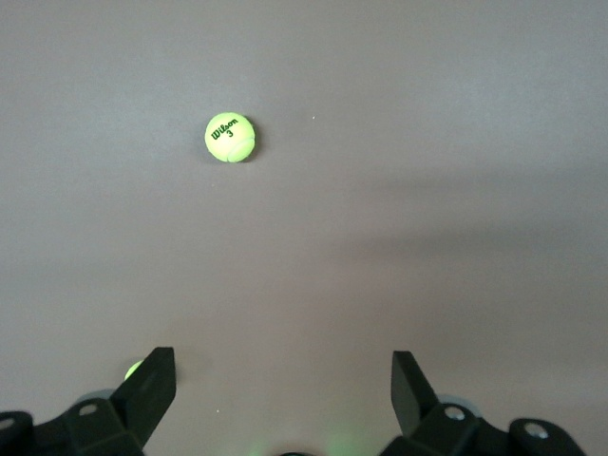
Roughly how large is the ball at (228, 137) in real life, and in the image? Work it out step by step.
True size ≈ 6.8 cm
Edge pixels: (204, 137), (255, 137)
Size in the image = 255 − 204 = 51 px
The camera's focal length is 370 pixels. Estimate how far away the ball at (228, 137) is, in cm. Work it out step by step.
Distance = focal length × true size ÷ size in the image = 370 × 6.8 ÷ 51 = 49.3 cm
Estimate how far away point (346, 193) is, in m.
0.57
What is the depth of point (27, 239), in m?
0.58
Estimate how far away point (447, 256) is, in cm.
59.2
